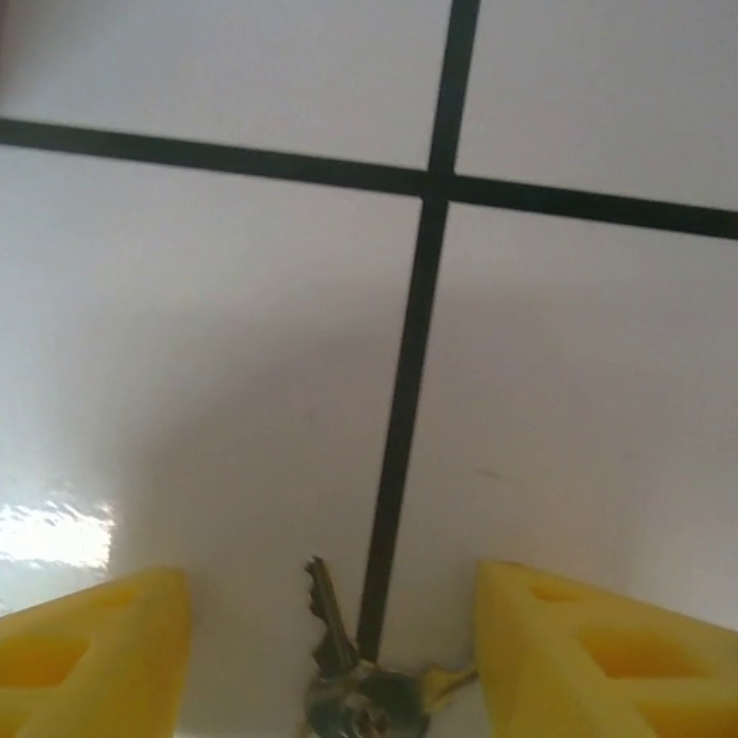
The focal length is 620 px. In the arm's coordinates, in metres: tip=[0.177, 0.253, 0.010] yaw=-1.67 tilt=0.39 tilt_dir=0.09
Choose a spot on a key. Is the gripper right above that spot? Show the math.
Key: pixel (343, 668)
Going straight down, the gripper lands at: (331, 590)
Gap right in the picture ≈ 0.002 m
Gap up in the picture ≈ -0.013 m
Picture right, in the arm's axes = (cos(yaw), sin(yaw)) = (cos(-1.67), sin(-1.67)) = (-0.099, -0.995)
Picture up, in the arm's axes = (-sin(yaw), cos(yaw)) = (0.995, -0.099)
Move = gap right × picture right + gap up × picture up = 0.002 × (-0.099, -0.995) + (-0.013) × (0.995, -0.099) = (-0.013, -0.001) m
Goal = tip + move = (0.177, 0.253) + (-0.013, -0.001) = (0.164, 0.252) m
Length of the move = √((-0.013)² + (-0.001)²) = 0.013 m
Lined up (within 0.02 m)? 0.013 < 0.02, so yes
